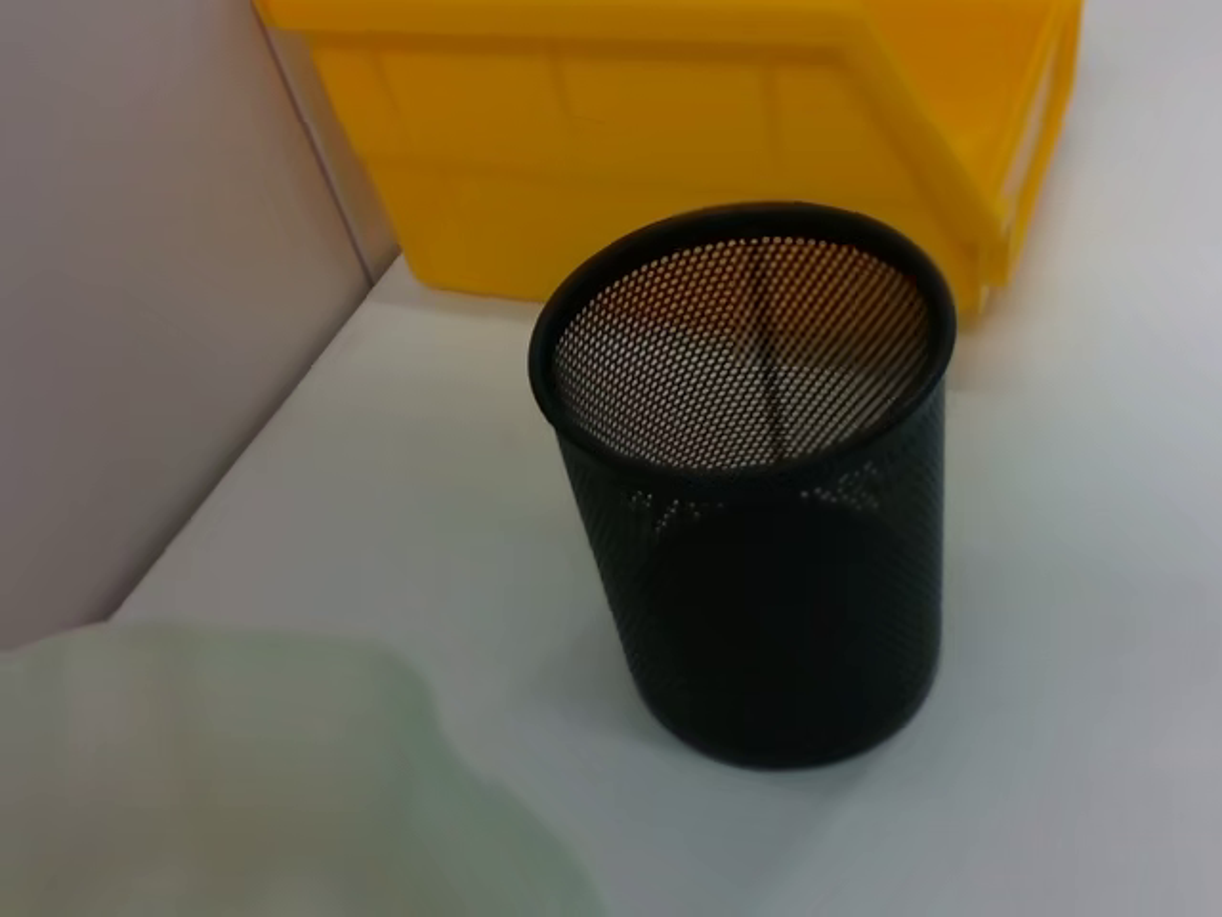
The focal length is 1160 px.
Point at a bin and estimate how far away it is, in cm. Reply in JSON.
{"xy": [669, 134], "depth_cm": 32.6}
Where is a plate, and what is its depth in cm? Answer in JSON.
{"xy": [251, 784], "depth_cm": 26.2}
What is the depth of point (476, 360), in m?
0.402
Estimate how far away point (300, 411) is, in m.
0.401
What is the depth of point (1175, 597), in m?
0.285
